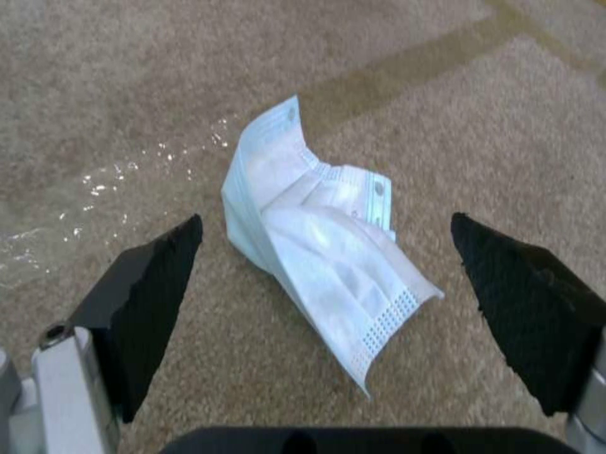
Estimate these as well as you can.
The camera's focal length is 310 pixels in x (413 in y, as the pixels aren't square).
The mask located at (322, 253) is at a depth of 0.150 metres.
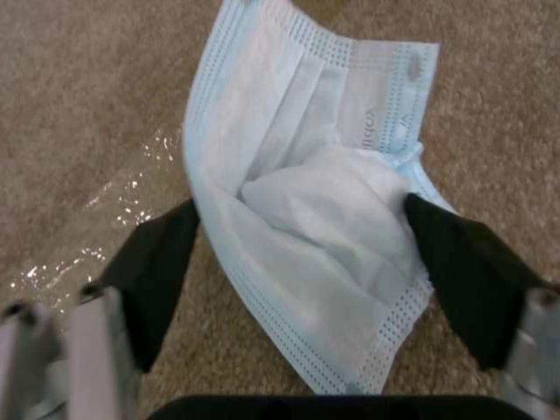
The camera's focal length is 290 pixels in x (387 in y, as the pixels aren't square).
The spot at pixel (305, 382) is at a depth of 0.115 metres.
